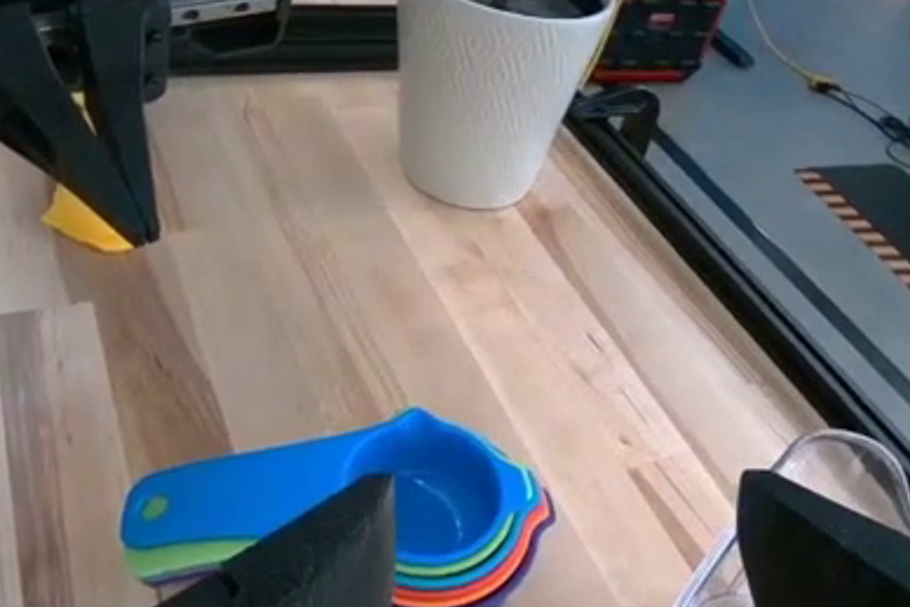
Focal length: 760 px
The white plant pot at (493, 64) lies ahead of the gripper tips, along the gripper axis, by 0.363 m.
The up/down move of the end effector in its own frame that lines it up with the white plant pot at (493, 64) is 0.067 m up.
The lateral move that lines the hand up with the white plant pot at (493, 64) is 0.018 m to the left.
